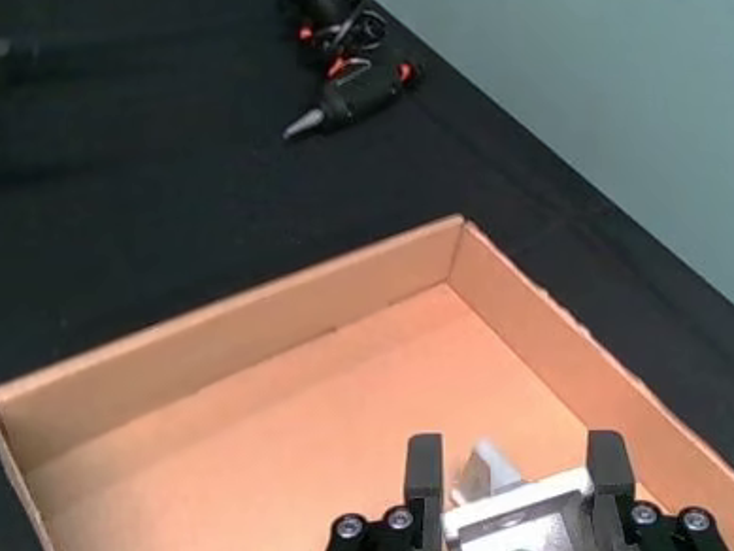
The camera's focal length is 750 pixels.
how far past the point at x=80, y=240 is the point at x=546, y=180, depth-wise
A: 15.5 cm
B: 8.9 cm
B: 8.9 cm
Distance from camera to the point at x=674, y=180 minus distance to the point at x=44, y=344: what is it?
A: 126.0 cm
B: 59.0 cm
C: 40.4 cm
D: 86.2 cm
C: 40.4 cm
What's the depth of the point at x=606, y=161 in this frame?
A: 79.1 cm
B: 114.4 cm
A: 79.1 cm
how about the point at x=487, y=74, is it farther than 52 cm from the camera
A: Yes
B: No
A: Yes
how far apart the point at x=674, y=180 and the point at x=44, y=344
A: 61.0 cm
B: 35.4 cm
A: 61.0 cm
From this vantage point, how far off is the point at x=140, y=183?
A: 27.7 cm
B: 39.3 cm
B: 39.3 cm
